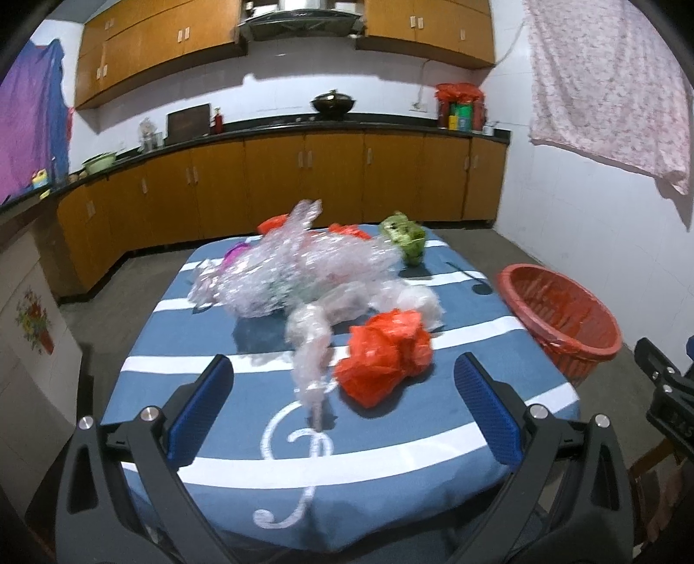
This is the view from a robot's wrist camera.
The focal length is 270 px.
- Say how far point 520,348 is from the crumpled orange plastic bag located at 384,357. In mm, please.
- 197 millimetres.
- Tell me the distance from the viewpoint to point 449,177. In mm, please.
- 1722 millimetres.
- Distance from camera: which is greater, point 149,403 or point 414,62?
- Point 414,62.
- Locate the blue striped table and estimate the distance from the camera (mm).
- 217,339, 306 millimetres
